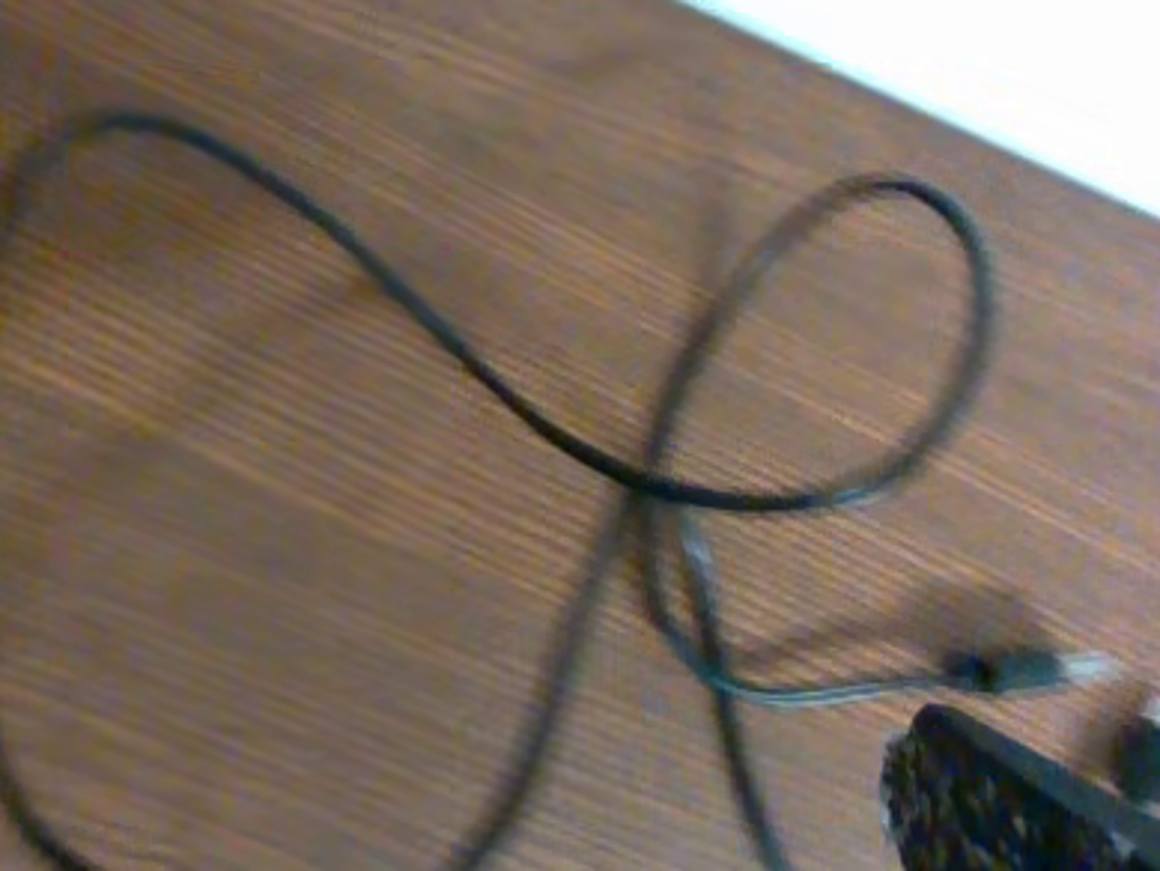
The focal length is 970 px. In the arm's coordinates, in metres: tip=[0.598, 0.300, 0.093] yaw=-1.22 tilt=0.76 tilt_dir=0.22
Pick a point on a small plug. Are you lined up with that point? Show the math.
Small plug: at (982, 672)
Spot straight below the gripper: (384, 728)
Error right in the picture ≈ 0.131 m
Error up in the picture ≈ 0.012 m
Picture right, in the arm's axes = (cos(yaw), sin(yaw)) = (cos(-1.22), sin(-1.22)) = (0.344, -0.939)
Picture up, in the arm's axes = (-sin(yaw), cos(yaw)) = (0.939, 0.344)
Move = error right × picture right + error up × picture up = 0.131 × (0.344, -0.939) + 0.012 × (0.939, 0.344) = (0.056, -0.119) m
Target = tip + move = (0.598, 0.300) + (0.056, -0.119) = (0.654, 0.181) m
Length of the move = √(0.056² + (-0.119)²) = 0.132 m
Lined up (within 0.02 m)? 0.132 ≥ 0.02, so no
